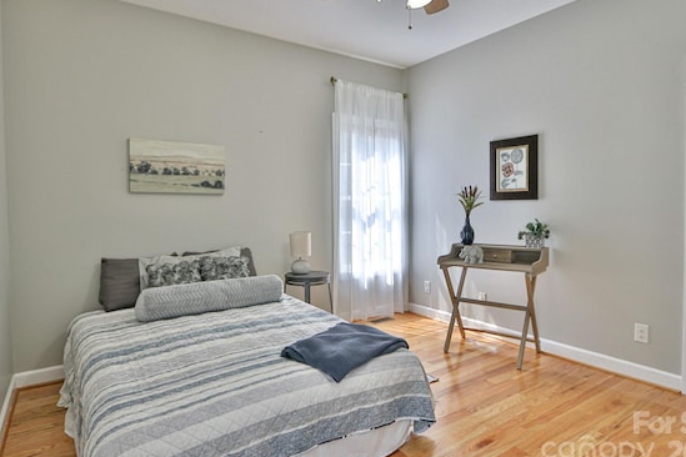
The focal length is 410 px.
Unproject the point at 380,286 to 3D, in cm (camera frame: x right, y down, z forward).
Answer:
(41, 62, 447)

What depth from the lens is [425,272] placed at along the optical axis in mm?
4562

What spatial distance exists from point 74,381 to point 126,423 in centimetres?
107

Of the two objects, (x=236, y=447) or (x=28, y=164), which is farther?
(x=28, y=164)

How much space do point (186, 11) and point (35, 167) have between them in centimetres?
162

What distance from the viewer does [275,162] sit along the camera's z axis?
3912 mm

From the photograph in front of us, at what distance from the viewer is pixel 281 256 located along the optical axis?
3954mm

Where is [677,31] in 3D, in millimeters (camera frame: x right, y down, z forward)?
(2160, -1269, 2543)

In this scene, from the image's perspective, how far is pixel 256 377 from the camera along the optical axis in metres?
1.82

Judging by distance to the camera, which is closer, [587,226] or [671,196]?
[671,196]

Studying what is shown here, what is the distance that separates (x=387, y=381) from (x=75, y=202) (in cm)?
255

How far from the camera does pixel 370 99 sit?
4.35 m

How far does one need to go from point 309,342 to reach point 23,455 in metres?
1.52

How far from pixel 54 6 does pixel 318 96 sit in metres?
2.13

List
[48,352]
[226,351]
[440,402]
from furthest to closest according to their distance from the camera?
[48,352] > [440,402] > [226,351]

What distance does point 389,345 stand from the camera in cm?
214

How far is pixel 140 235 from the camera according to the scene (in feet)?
10.8

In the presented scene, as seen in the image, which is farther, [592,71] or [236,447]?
[592,71]

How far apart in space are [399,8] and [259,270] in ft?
8.26

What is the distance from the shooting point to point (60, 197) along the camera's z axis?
9.90ft

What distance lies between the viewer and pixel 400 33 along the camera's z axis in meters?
3.70

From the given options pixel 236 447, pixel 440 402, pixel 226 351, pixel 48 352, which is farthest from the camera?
pixel 48 352

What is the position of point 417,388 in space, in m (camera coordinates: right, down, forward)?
(0.38, 0.81, 2.10)
